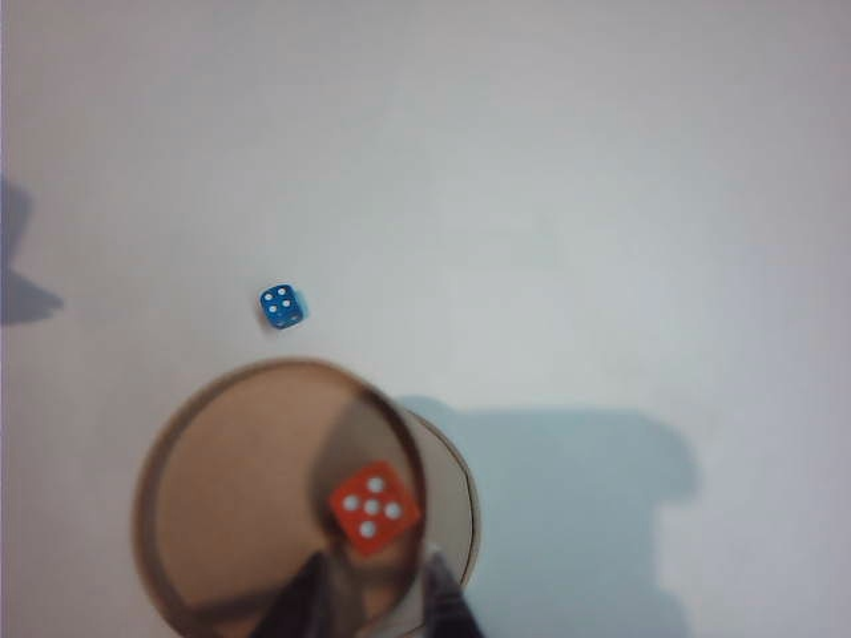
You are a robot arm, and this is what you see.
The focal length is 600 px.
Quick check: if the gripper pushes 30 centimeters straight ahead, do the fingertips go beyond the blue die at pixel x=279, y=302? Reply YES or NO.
YES
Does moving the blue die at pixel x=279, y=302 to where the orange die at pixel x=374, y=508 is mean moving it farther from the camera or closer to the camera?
Closer
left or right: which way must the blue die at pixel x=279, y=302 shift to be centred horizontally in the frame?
Right
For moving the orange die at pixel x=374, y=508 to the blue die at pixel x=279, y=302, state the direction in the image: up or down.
Up
